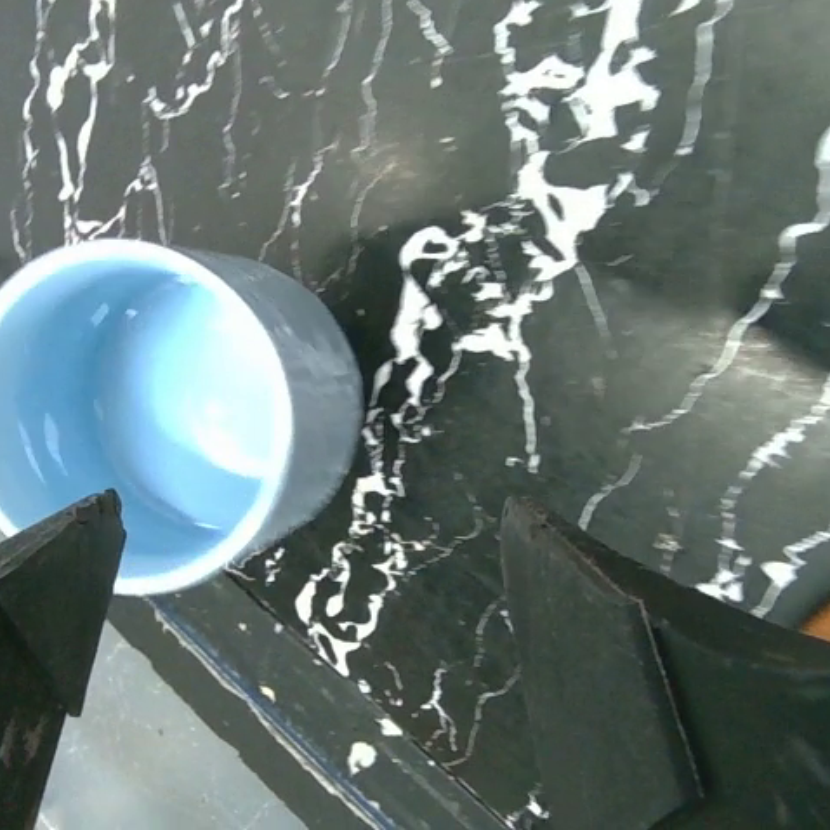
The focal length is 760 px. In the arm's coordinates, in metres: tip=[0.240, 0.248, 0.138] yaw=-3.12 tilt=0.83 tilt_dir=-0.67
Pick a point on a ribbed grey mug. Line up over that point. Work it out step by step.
Ribbed grey mug: pixel (157, 379)
Going straight down, the gripper lands at: (572, 362)
Offset right in the picture ≈ -0.098 m
Offset up in the picture ≈ -0.004 m
Picture right, in the arm's axes = (cos(yaw), sin(yaw)) = (cos(-3.12), sin(-3.12)) = (-1.000, -0.022)
Picture up, in the arm's axes = (-sin(yaw), cos(yaw)) = (0.022, -1.000)
Move = offset right * picture right + offset up * picture up = -0.098 * (-1.000, -0.022) + (-0.004) * (0.022, -1.000) = (0.098, 0.006) m
Goal = tip + move = (0.240, 0.248) + (0.098, 0.006) = (0.338, 0.254) m
Distance to move = sqrt(0.098^2 + 0.006^2) = 0.098 m
Already lined up (within 0.02 m)? 0.098 >= 0.02, so no
